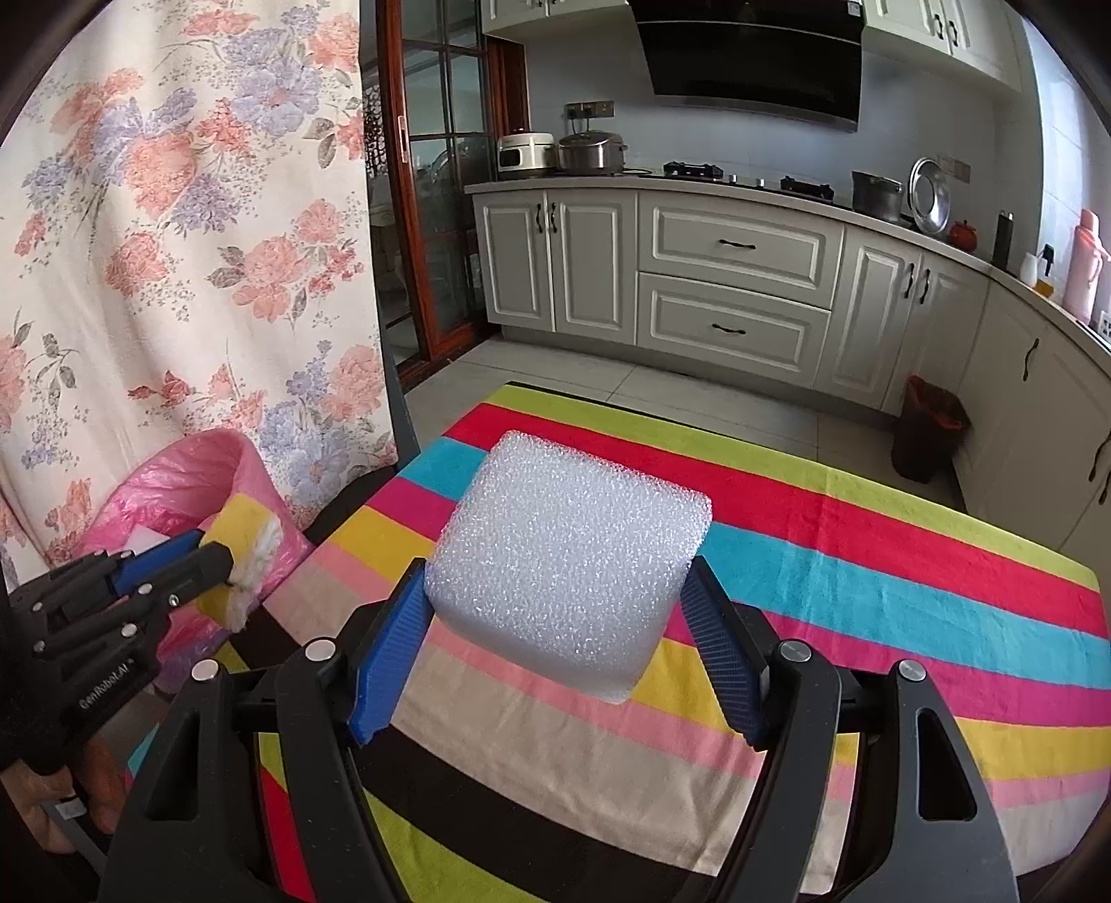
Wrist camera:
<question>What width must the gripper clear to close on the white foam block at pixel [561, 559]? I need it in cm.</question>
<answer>About 6.5 cm across.</answer>
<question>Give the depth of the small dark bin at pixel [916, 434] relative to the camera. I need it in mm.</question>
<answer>1043 mm or so.</answer>
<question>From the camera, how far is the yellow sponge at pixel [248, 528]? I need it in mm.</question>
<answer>Estimated at 169 mm.</answer>
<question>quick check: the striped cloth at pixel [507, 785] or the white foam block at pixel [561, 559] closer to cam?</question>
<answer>The white foam block is in front.</answer>
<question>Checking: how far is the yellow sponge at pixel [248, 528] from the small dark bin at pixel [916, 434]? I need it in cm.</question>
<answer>Just about 159.7 cm.</answer>
